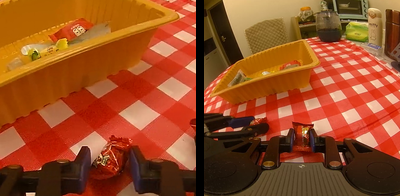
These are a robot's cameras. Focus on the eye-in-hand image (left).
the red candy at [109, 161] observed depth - 14.0 centimeters
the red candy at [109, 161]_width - 1.9 centimeters
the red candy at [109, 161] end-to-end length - 3.3 centimeters
